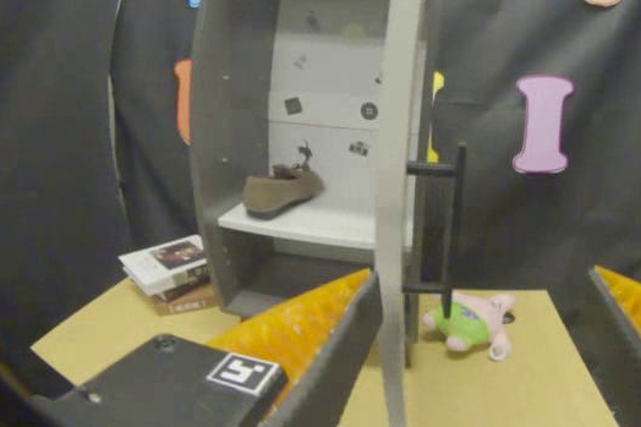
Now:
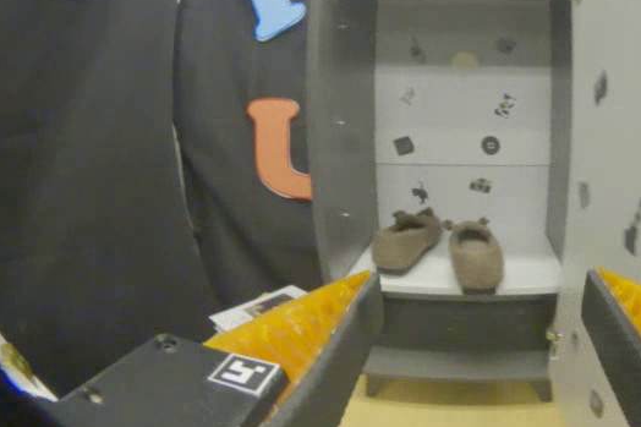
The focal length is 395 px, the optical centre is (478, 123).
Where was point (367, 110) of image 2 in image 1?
[264, 73]
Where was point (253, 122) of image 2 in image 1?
[178, 81]
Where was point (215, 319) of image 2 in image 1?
[124, 260]
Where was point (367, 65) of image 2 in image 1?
[268, 32]
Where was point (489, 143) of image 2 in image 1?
[368, 109]
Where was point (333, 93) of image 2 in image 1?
[223, 57]
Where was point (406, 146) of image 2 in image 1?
[295, 106]
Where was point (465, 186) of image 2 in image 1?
[345, 148]
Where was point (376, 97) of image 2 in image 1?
[273, 61]
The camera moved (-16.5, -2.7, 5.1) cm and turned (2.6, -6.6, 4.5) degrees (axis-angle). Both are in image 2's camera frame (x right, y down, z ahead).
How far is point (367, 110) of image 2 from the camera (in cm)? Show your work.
Match in image 1: (264, 73)
Lens distortion: too large to triangulate
Depth by eye ≈ 74.5 cm
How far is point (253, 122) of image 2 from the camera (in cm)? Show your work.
Match in image 1: (178, 81)
Lens distortion: too large to triangulate
Depth by eye ≈ 94.7 cm
